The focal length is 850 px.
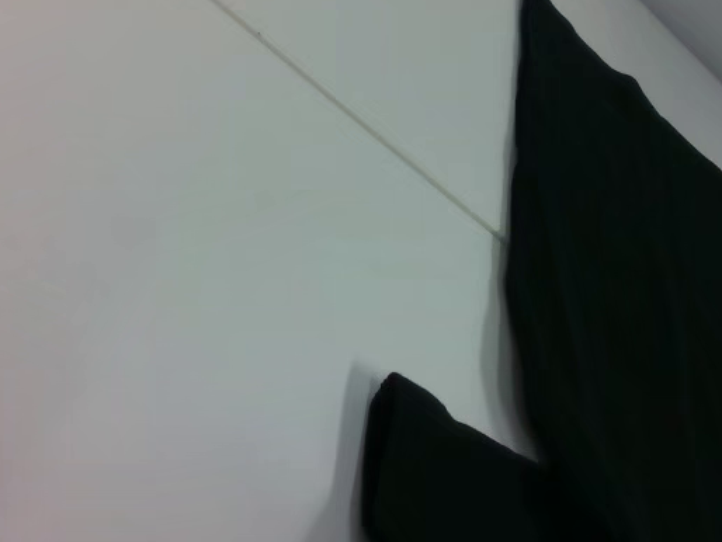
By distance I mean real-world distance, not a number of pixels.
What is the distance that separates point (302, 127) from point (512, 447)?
0.436 ft

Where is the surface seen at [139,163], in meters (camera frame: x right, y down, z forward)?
(-0.062, -0.030, 0.239)

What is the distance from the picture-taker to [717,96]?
32.71 inches

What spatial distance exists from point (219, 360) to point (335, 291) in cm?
5.9

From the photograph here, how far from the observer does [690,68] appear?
2.697 ft

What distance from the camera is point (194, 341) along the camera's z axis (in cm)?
21.6

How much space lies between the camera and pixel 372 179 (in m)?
0.322

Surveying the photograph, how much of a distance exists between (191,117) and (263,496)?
0.407 feet

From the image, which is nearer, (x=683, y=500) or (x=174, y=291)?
(x=174, y=291)

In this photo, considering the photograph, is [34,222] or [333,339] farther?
[333,339]

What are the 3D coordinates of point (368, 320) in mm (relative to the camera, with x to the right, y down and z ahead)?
(2, 16, 272)

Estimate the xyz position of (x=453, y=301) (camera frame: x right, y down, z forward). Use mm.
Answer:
(33, 11, 313)

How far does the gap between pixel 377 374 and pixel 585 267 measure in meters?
0.167

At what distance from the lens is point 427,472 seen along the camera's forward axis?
9.77 inches

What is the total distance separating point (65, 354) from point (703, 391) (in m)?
0.307

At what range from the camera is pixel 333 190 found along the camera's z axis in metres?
0.299

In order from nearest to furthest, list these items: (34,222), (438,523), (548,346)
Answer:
1. (34,222)
2. (438,523)
3. (548,346)

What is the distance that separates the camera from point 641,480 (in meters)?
0.313

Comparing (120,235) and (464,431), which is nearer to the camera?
(120,235)

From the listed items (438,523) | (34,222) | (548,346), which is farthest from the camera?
(548,346)

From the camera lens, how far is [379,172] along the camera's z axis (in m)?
0.328

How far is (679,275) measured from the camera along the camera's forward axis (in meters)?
0.467

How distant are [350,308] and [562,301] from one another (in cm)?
12.0
